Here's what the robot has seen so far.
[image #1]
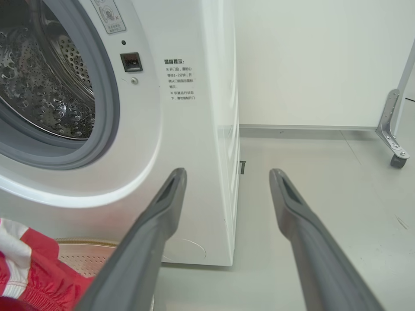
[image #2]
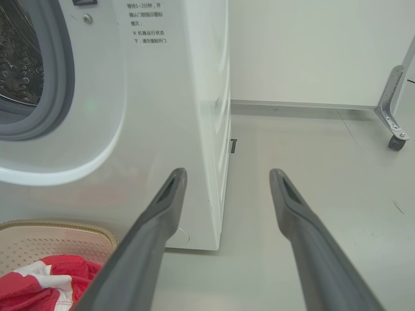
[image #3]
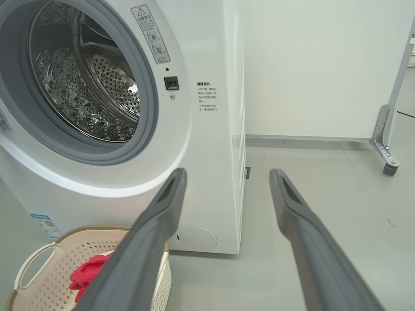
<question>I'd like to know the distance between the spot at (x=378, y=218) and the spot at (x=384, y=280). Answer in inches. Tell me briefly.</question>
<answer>About 8.1 in apart.</answer>
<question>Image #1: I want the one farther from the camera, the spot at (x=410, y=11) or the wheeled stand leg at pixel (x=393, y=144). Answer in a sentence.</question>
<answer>The more distant is the wheeled stand leg at pixel (x=393, y=144).</answer>
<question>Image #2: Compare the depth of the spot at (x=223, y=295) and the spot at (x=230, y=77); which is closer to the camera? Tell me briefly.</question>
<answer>Closer: the spot at (x=223, y=295)</answer>
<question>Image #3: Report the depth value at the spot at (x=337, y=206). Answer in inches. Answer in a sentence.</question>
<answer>The depth is 26.6 in.</answer>
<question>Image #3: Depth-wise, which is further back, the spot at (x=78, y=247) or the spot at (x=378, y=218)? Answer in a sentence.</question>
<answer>My answer is the spot at (x=378, y=218).</answer>
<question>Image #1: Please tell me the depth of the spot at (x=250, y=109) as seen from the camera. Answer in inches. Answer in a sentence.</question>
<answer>The depth is 33.6 in.</answer>
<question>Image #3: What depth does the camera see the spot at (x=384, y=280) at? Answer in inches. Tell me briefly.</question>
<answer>18.4 in from the camera.</answer>
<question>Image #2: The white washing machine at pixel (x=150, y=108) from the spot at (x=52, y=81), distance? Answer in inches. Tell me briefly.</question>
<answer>Just about 4.5 in.</answer>
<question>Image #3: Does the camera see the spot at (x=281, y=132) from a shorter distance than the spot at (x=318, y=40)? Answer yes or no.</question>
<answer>no</answer>
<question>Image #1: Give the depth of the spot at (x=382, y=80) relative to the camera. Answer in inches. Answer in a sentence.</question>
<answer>It's 26.5 in away.</answer>
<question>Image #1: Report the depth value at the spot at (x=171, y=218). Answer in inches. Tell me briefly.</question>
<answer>Roughly 3.3 in.</answer>
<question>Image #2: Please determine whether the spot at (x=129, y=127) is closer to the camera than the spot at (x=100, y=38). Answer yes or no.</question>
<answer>no</answer>
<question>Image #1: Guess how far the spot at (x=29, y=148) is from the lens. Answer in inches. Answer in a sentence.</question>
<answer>Its depth is about 14.9 in.</answer>
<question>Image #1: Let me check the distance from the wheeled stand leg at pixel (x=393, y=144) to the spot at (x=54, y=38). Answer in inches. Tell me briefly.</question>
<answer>Around 43.8 in.</answer>
